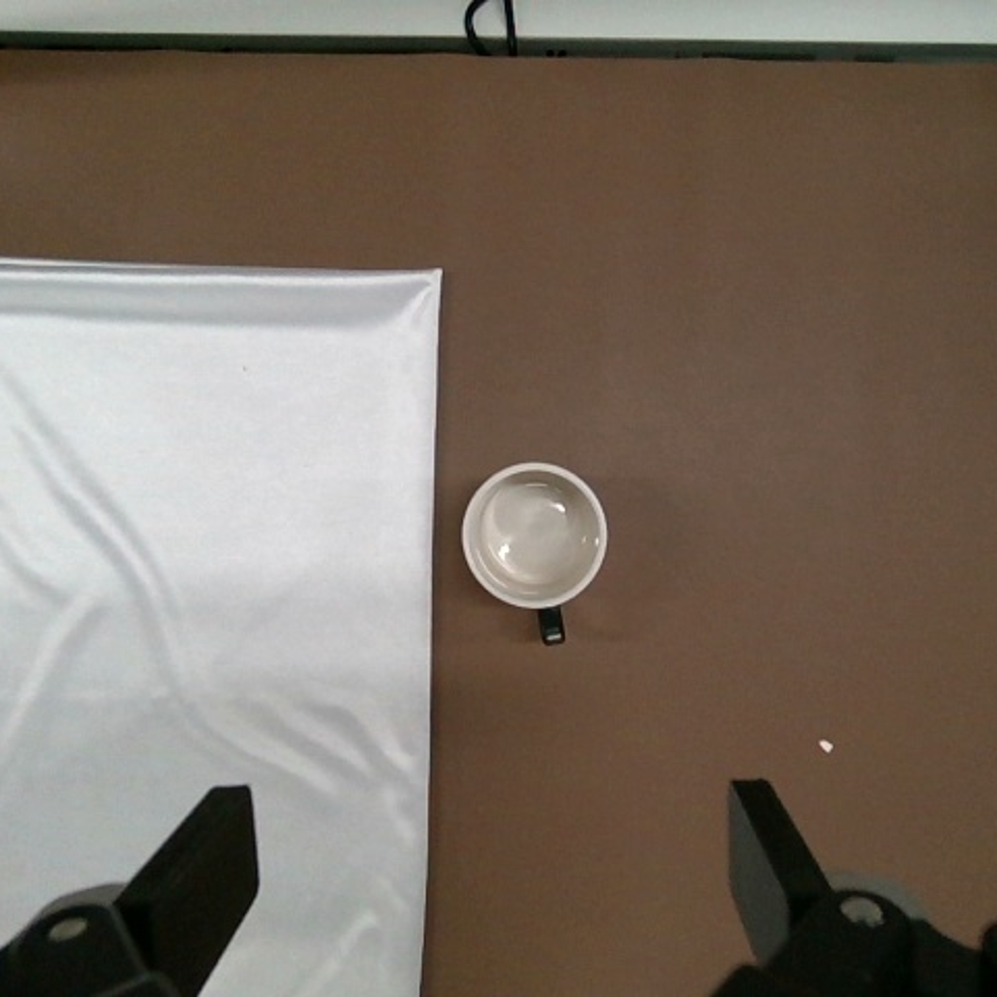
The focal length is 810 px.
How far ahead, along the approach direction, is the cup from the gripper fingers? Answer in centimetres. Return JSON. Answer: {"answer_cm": 44.6}
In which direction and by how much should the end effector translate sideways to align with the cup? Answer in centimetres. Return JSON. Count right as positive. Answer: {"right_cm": 0.6}
